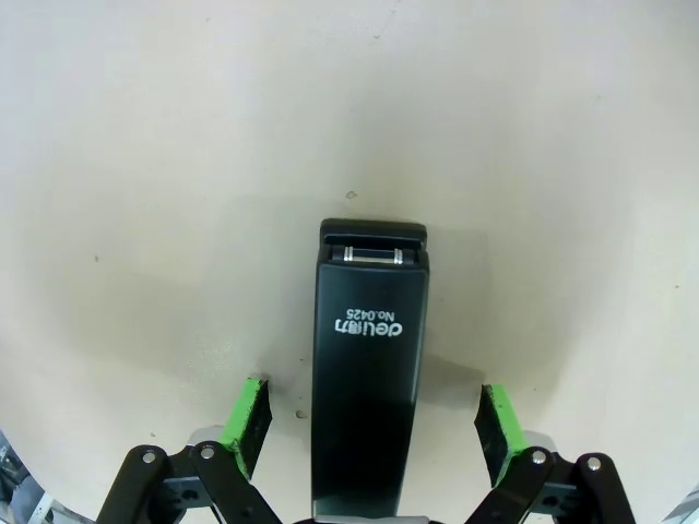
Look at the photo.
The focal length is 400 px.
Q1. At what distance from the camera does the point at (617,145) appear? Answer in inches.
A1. Roughly 3.8 inches

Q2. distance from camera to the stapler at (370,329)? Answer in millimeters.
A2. Roughly 111 millimeters

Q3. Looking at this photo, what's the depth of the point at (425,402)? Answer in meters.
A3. Roughly 0.147 meters

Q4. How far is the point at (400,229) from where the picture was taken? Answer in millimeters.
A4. Roughly 113 millimeters

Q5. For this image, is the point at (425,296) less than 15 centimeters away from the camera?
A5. Yep

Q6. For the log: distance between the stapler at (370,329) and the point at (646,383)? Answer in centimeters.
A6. Roughly 12.3 centimeters

